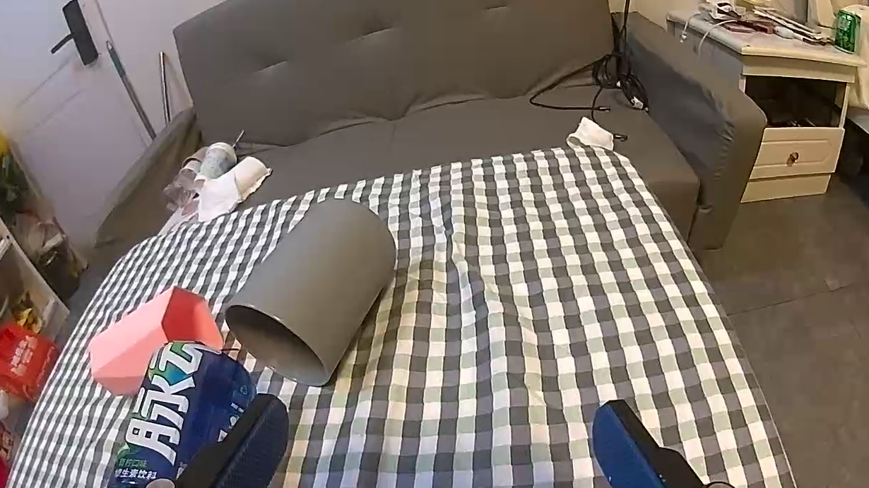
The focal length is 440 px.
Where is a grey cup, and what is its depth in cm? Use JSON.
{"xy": [299, 313], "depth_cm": 21.0}
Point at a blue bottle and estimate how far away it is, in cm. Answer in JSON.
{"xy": [193, 393], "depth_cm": 18.0}
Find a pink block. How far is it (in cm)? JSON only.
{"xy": [122, 351], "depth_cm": 23.3}
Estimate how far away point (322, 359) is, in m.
0.22
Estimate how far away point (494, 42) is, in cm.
93.1
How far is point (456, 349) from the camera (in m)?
0.25
